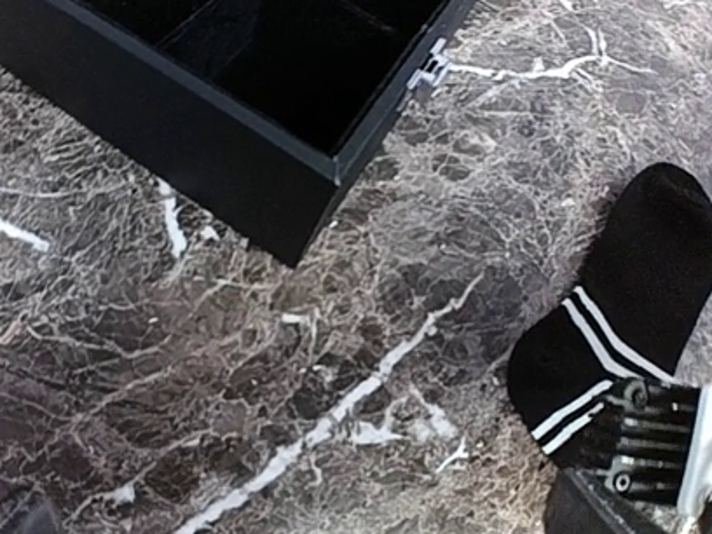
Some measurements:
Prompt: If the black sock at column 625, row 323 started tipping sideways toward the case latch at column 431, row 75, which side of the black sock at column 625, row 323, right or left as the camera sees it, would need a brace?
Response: Left

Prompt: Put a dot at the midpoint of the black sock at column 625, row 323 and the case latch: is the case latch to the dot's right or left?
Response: Left

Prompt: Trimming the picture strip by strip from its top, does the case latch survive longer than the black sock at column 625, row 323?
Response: No

